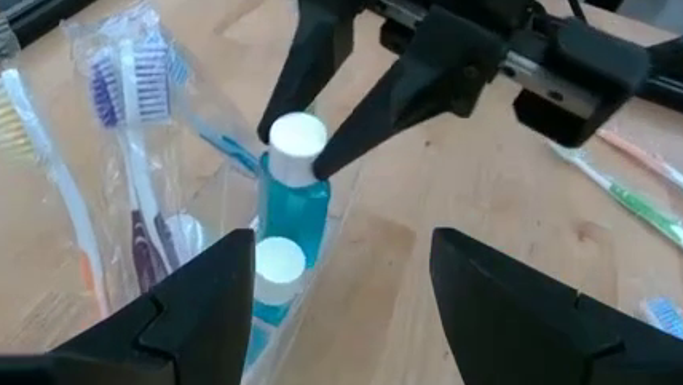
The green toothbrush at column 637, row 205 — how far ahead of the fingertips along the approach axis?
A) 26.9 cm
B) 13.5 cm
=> A) 26.9 cm
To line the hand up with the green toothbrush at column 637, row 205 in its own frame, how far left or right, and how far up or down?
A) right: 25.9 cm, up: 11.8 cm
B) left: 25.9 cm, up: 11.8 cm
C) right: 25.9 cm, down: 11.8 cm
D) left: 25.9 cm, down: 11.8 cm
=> C) right: 25.9 cm, down: 11.8 cm
